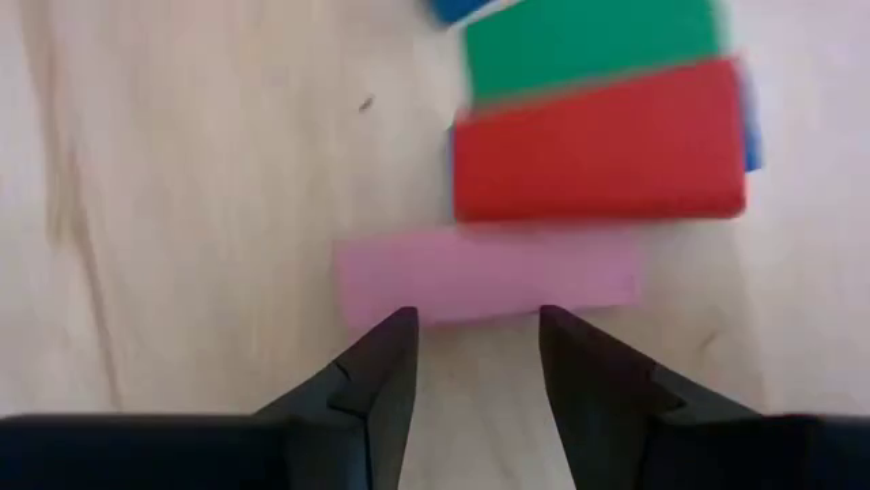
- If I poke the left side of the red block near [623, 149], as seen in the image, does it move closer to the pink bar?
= no
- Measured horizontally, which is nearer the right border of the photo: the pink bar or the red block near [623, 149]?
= the red block
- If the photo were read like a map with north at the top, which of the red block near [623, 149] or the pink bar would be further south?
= the pink bar
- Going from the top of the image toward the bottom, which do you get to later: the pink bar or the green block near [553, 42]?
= the pink bar
